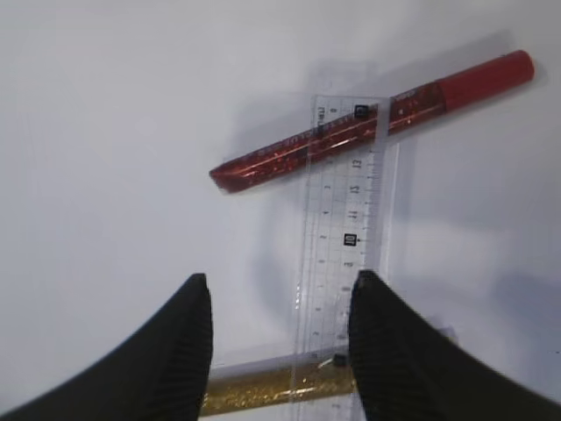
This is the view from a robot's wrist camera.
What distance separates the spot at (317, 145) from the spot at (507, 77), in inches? 2.9 inches
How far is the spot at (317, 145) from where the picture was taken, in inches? 6.7 inches
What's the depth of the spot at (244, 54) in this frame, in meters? 0.186 meters
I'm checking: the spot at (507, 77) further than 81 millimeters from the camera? yes
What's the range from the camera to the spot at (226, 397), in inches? 7.6 inches
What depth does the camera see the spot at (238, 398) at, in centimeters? 19.1 centimeters
